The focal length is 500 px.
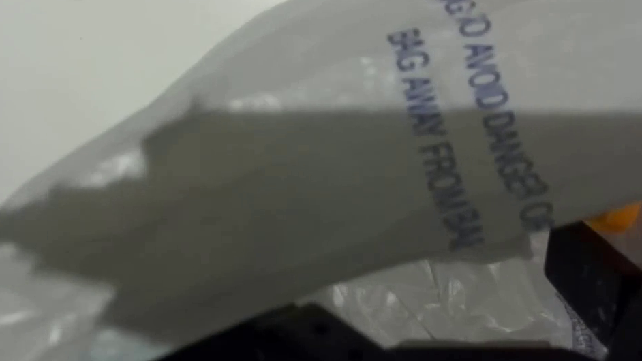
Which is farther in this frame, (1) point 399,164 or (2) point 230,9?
(2) point 230,9

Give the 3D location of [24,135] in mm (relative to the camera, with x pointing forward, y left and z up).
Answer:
(223, 133, 20)

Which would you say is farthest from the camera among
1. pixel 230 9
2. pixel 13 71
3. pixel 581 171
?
pixel 13 71

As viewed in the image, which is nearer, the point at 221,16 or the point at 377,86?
the point at 377,86

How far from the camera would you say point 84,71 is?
0.211 metres

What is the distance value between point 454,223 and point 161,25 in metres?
0.161

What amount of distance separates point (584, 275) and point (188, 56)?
0.160m

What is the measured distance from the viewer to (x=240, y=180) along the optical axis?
9.0 cm

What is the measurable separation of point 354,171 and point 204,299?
1.42 inches

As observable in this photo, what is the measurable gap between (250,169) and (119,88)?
0.145 metres

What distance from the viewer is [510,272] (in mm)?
193

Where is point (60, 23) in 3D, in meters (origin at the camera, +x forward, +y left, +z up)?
(0.208, 0.109, 0.066)

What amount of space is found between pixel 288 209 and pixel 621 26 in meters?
0.070

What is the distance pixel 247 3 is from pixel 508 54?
0.424 feet

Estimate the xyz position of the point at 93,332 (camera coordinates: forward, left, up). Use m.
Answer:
(0.091, 0.041, -0.027)

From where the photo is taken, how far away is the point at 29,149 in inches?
8.84

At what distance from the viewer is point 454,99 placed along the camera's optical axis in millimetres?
86

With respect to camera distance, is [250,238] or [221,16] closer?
[250,238]

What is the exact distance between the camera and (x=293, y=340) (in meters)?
0.089

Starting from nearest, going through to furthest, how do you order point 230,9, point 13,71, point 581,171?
point 581,171 → point 230,9 → point 13,71

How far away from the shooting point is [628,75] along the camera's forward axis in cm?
8.7

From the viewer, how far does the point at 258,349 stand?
0.099 meters

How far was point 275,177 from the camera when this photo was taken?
0.089 m
